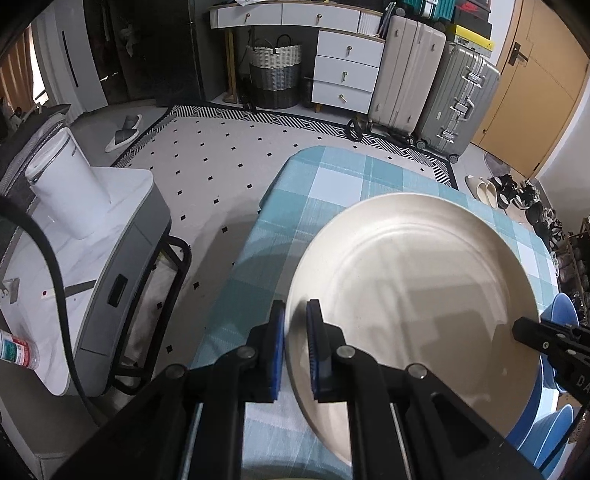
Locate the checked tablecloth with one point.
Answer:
(329, 176)

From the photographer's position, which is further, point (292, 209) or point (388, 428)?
point (292, 209)

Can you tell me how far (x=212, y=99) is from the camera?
4.549 ft

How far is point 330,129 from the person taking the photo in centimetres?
121.4

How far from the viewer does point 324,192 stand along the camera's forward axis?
13.52 inches

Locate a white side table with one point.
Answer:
(92, 239)

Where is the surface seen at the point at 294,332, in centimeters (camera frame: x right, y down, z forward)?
(0.0, 4.5, 10.8)

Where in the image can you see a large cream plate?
(412,293)

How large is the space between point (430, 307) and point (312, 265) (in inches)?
3.67

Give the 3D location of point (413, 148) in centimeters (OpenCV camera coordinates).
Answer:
(70.9, -55.1, 119.4)

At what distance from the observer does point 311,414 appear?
0.09 metres

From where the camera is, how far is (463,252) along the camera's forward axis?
154 millimetres

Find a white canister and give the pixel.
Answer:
(67,180)

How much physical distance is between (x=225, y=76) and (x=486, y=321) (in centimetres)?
187.6

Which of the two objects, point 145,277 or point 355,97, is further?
point 355,97

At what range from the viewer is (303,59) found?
111.5 cm

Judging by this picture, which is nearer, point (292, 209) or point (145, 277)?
point (292, 209)

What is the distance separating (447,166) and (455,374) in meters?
1.42

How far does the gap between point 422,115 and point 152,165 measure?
1.52 m

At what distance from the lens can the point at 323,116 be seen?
129.8 centimetres

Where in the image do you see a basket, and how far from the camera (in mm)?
(275, 70), 1089 mm

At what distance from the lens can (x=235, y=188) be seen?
0.93m
